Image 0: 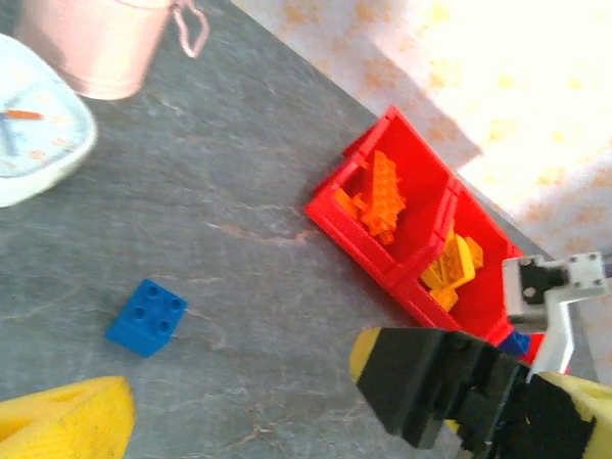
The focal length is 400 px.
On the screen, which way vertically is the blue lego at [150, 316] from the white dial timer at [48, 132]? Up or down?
down
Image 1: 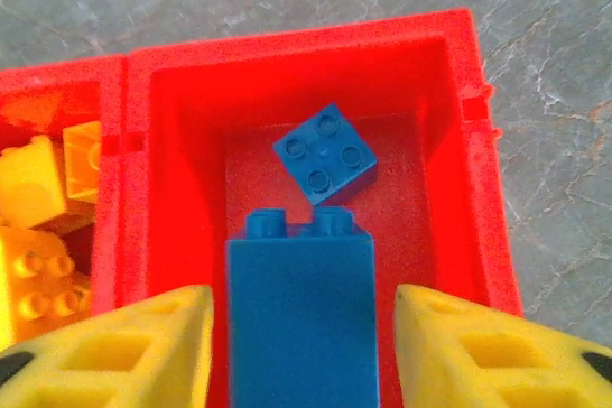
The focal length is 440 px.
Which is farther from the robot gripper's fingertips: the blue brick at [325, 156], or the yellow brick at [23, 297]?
yellow brick
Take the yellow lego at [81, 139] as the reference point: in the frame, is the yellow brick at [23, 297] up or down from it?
down
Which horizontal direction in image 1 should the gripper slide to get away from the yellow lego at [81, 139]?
right
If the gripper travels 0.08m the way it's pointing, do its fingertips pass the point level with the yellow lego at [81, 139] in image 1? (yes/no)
no
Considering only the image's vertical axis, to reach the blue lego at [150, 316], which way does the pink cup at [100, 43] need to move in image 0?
down
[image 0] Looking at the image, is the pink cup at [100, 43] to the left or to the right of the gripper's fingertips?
left
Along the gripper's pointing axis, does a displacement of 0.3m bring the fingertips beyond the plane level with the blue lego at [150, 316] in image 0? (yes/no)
yes
